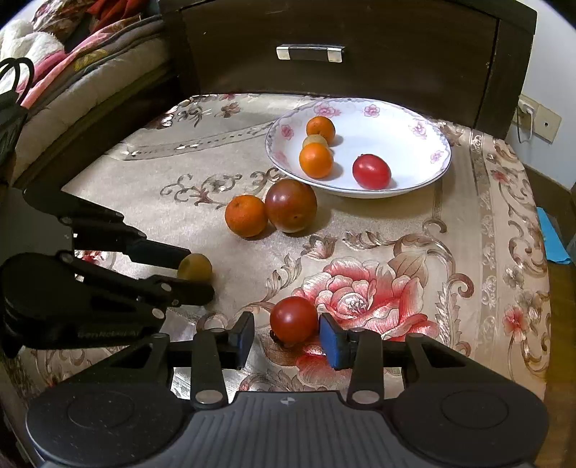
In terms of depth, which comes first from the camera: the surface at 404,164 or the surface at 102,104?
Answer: The surface at 404,164.
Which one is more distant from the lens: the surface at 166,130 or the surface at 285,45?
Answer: The surface at 166,130.
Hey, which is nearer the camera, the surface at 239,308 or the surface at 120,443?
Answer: The surface at 120,443.
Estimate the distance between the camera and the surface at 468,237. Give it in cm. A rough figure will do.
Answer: About 19 centimetres.
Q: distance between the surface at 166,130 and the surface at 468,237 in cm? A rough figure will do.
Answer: About 43 centimetres.
